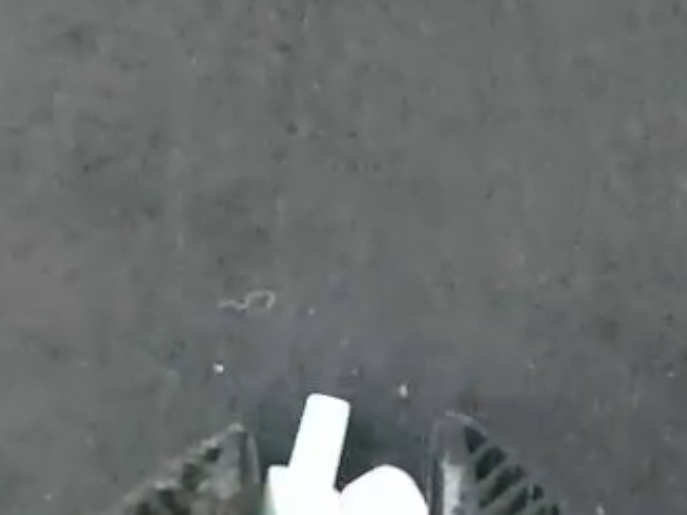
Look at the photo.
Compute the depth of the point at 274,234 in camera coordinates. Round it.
Approx. 14 cm
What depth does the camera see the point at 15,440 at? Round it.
Approx. 14 cm
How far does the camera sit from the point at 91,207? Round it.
Approx. 14 cm
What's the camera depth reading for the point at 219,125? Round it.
Approx. 14 cm
